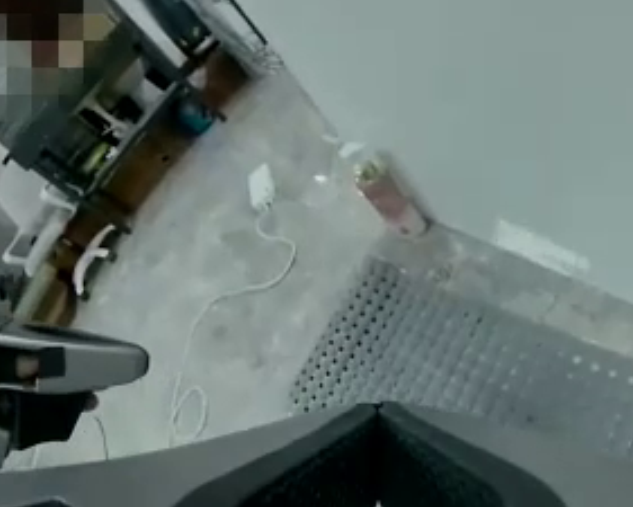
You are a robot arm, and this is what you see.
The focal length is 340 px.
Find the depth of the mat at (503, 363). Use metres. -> 0.480 metres.
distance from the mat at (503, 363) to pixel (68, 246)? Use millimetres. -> 2639 millimetres.
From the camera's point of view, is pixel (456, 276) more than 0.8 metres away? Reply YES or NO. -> NO.
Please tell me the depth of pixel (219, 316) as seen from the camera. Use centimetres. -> 104.8 centimetres.
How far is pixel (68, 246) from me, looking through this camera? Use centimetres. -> 218.1 centimetres.
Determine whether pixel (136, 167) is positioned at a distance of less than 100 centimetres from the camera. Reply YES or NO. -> NO.
